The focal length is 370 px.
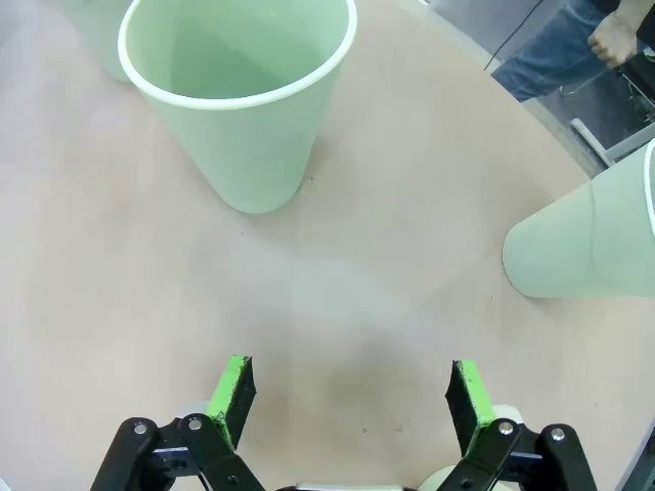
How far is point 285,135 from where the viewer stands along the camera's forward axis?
0.434 ft

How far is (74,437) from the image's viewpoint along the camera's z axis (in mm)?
220

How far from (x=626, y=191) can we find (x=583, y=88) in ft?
6.806

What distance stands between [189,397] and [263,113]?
8.24 inches

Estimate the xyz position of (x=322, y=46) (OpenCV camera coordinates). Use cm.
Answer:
(-0.2, -9.9, 14.7)

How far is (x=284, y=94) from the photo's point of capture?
101 mm

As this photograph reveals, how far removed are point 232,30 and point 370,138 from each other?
0.498 ft

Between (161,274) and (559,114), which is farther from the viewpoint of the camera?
(559,114)

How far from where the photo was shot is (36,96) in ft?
0.814

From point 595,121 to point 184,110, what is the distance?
83.85 inches

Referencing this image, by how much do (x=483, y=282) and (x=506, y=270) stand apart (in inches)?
0.95

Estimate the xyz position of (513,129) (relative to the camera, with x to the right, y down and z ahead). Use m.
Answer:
(0.175, -0.125, 0.299)

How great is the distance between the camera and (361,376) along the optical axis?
254mm

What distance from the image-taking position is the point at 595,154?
1.448 m

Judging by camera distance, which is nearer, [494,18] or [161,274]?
[161,274]

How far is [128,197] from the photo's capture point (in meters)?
0.250

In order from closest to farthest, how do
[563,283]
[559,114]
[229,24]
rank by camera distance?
[229,24] → [563,283] → [559,114]

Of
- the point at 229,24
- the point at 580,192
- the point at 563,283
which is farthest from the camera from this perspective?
the point at 563,283

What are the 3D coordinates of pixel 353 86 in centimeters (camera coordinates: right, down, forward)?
(2.2, -14.8, 28.3)

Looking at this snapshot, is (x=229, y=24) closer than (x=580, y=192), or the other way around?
(x=229, y=24)

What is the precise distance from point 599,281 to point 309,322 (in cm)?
19.4

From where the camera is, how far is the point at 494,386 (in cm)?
26.4

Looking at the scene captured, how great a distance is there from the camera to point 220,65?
176mm
